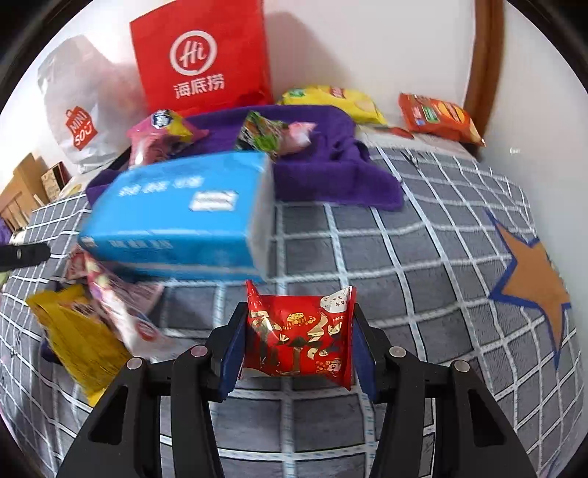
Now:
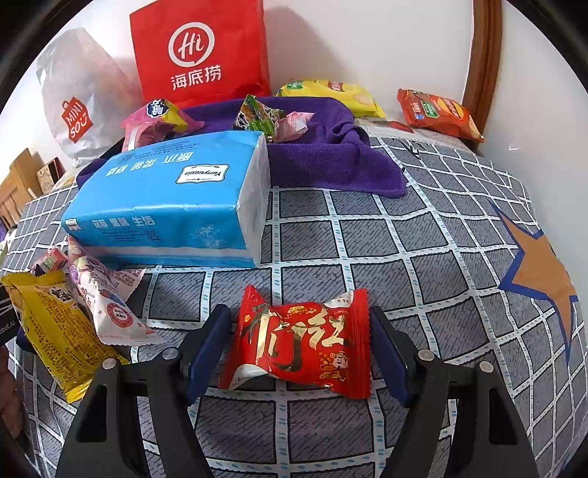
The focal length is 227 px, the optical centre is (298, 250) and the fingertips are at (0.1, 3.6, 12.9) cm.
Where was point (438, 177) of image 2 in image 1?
[436, 188]
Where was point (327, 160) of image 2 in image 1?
[328, 178]
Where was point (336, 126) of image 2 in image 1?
[337, 141]
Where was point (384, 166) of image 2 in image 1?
[382, 181]
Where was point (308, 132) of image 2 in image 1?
[310, 145]
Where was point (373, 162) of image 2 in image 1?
[372, 178]
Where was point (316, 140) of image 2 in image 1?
[318, 152]
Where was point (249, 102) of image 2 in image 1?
[253, 119]
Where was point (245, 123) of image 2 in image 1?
[249, 137]
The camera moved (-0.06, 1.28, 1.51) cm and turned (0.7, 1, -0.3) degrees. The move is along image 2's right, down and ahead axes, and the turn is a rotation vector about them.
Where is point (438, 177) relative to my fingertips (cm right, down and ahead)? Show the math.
In image 1: (436, 188)
Lens distortion: too large to triangulate
Depth ~ 20.8 cm
Right of the camera ~ 15.5 cm
Down from the camera ~ -8.0 cm
Offset = (right, down, depth) - fingertips = (15.5, -8.0, 20.8) - (0.1, 3.6, 12.9) = (15.4, -11.6, 7.9) cm
Between the fingers? no
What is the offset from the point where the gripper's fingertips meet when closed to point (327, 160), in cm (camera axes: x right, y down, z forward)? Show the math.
In image 1: (328, 178)
Lens distortion: too large to triangulate
Depth ~ 16.9 cm
Right of the camera ~ 2.2 cm
Down from the camera ~ -7.1 cm
Offset = (right, down, depth) - fingertips = (2.2, -7.1, 16.9) - (0.1, 3.6, 12.9) = (2.1, -10.7, 4.0) cm
Between the fingers? no
